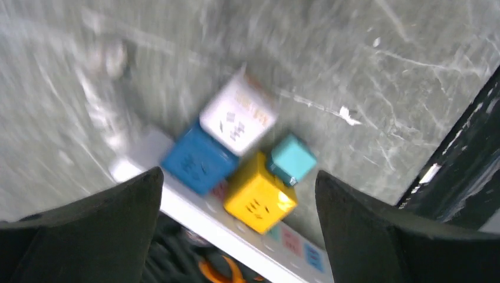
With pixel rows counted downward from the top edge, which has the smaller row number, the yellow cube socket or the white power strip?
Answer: the yellow cube socket
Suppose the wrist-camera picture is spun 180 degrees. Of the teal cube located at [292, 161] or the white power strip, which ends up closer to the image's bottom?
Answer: the teal cube
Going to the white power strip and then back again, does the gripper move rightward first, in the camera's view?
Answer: yes
